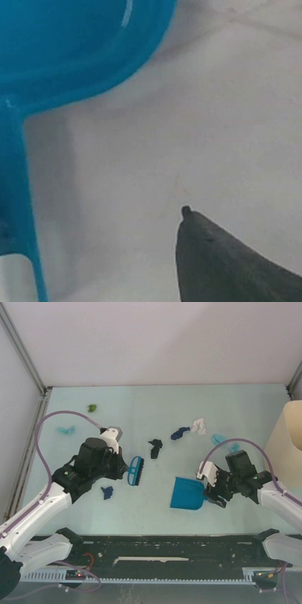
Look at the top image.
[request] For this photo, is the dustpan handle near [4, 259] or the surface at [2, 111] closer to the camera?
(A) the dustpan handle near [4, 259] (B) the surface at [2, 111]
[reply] (B) the surface at [2, 111]
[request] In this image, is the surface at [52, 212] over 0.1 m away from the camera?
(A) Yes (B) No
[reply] (A) Yes
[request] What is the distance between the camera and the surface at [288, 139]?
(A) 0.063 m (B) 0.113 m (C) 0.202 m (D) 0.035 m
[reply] (C) 0.202 m
